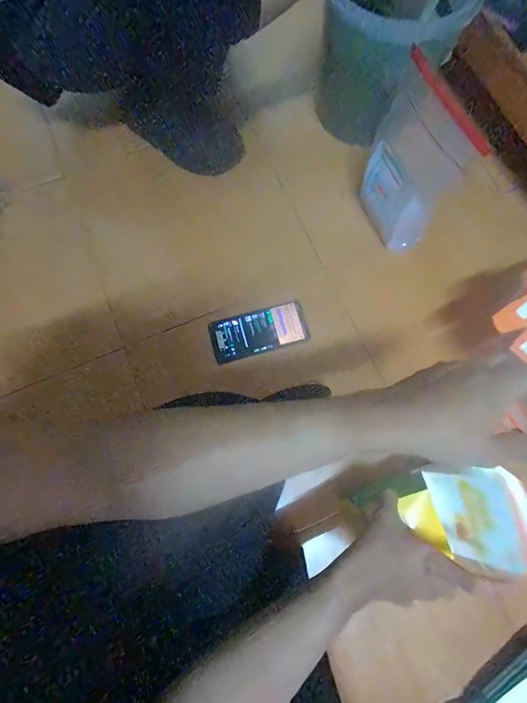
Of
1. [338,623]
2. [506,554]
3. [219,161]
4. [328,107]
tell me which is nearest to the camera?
[338,623]

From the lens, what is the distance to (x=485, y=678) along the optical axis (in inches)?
19.18

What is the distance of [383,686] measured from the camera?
554 millimetres

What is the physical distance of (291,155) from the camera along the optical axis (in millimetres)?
692

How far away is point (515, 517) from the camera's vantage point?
1.322 ft

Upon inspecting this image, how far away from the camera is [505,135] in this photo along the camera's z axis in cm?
60.2

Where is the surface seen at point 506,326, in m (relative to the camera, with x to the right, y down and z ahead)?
(0.320, -0.033, 0.448)

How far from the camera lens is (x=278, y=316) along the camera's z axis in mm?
612

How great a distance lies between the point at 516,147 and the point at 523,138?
0.016 meters

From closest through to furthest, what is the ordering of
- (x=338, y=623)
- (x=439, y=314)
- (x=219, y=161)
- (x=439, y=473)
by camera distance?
(x=338, y=623)
(x=439, y=473)
(x=439, y=314)
(x=219, y=161)

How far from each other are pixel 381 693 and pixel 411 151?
0.900 metres

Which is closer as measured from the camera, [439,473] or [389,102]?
[439,473]

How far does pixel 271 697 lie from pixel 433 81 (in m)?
0.821

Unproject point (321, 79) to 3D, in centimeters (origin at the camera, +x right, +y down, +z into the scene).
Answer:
(10.0, -47.0, 59.0)

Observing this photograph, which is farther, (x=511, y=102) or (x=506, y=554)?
(x=511, y=102)

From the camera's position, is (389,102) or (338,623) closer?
(338,623)

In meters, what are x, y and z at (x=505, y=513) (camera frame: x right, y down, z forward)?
(0.292, 0.195, 0.411)

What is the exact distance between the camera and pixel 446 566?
391 mm

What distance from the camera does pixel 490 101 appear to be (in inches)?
22.97

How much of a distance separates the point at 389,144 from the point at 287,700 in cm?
76.5

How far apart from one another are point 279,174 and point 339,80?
18.8cm

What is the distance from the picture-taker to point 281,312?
0.615 metres

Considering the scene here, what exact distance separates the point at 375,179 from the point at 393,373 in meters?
0.388
